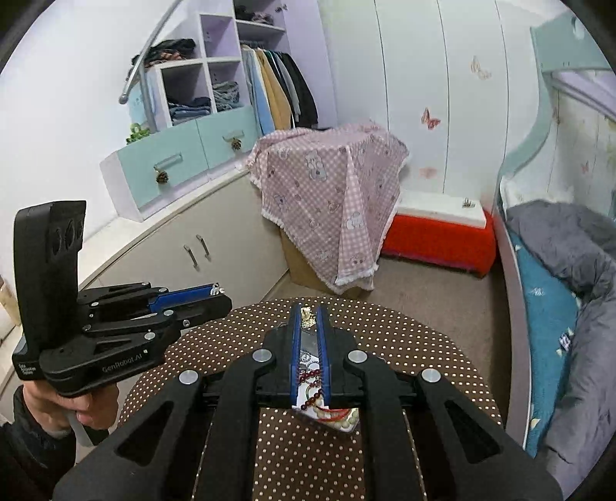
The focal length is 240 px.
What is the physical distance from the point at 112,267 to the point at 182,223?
1.025 ft

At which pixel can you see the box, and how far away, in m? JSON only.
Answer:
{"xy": [327, 418], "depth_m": 0.233}

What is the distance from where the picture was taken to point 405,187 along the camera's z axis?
149.1 cm

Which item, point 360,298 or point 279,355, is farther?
point 360,298

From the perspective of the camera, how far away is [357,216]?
910mm

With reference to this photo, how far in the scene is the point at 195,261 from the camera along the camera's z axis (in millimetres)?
842

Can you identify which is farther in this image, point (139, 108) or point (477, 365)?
point (477, 365)

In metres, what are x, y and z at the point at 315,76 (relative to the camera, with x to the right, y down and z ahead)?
(0.057, -1.123, 1.228)

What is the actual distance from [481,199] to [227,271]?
158.6 cm

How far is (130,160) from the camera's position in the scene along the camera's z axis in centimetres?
62.0

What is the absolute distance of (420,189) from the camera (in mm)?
1449

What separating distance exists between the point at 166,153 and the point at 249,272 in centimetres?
68.9

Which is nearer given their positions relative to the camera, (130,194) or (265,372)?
(265,372)

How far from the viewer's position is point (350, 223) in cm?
92.1

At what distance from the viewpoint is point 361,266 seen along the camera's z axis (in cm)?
98.9

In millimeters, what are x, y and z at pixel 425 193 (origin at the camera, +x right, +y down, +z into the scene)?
(780, -381, 1401)

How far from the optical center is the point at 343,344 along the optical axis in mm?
90

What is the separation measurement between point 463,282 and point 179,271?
4.944 ft
